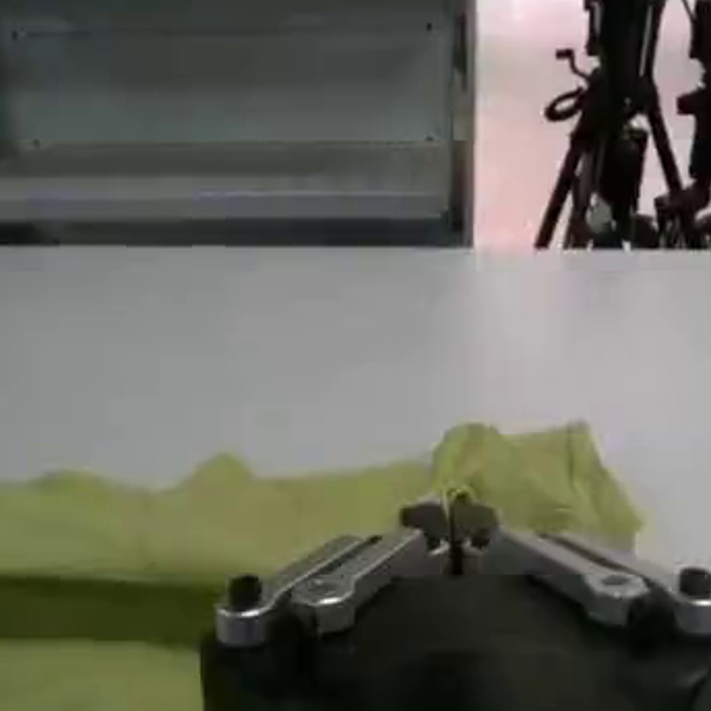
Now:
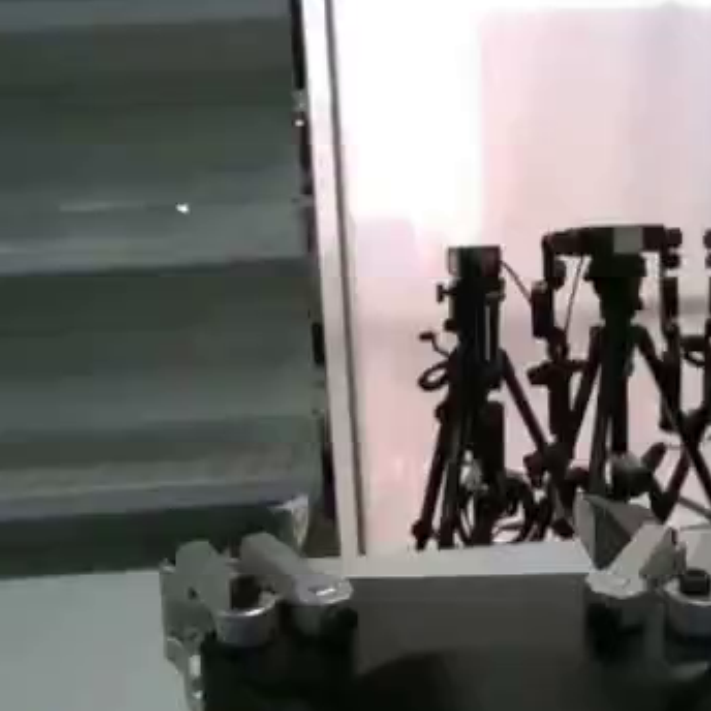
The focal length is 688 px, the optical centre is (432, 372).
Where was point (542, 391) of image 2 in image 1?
[689, 122]
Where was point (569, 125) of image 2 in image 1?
out of view
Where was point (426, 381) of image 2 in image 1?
[554, 110]
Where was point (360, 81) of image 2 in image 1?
out of view
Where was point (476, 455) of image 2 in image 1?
[603, 197]
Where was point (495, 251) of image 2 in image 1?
out of view
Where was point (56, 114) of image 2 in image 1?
out of view
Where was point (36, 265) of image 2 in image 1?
out of view
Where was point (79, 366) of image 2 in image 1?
[187, 75]
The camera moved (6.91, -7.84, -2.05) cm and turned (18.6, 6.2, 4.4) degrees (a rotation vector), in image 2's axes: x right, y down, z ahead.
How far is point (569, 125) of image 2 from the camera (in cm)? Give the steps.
Match in image 1: out of view, so can't triangulate
Estimated depth: about 157.9 cm
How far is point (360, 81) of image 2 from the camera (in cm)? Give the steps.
Match in image 1: out of view, so can't triangulate
Estimated depth: about 148.7 cm
